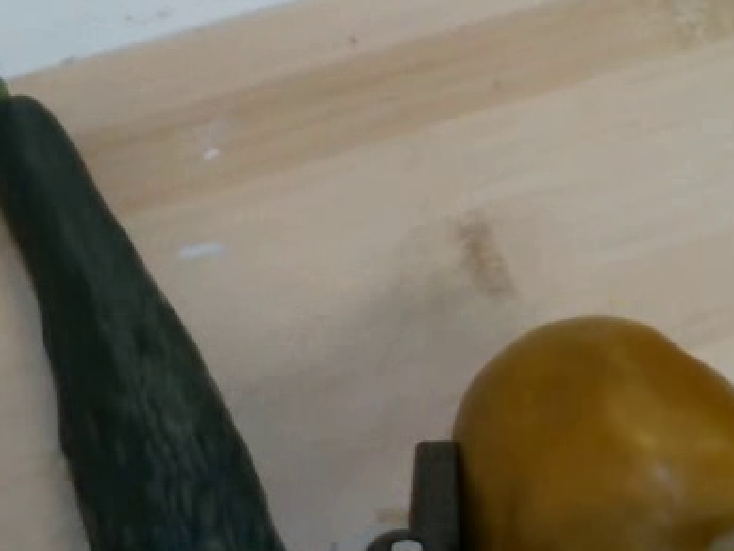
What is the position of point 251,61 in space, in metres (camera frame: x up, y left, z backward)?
(0.053, 0.028, -0.283)

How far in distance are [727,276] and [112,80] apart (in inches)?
6.04

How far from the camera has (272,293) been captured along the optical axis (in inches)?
10.19

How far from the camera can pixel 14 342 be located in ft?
0.835

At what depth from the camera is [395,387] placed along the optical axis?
250 millimetres

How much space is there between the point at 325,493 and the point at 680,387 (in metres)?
0.098

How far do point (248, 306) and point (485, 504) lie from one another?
105mm

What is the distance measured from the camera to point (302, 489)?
0.242 m

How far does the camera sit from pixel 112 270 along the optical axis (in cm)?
23.9

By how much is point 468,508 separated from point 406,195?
112 mm

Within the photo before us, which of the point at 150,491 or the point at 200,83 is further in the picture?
the point at 200,83

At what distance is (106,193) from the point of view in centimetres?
27.0

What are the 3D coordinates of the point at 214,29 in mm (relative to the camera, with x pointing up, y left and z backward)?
(61, 38, -287)

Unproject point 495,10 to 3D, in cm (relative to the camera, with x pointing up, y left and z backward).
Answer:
(6.6, -3.2, -28.7)

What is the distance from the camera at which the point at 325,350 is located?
253mm

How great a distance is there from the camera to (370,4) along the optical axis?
0.288 meters

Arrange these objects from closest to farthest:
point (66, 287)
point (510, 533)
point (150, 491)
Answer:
point (510, 533)
point (150, 491)
point (66, 287)

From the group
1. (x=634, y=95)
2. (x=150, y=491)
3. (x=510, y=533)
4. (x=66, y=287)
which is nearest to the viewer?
(x=510, y=533)

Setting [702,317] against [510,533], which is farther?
[702,317]

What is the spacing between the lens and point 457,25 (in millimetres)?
285

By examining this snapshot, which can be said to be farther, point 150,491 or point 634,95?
point 634,95
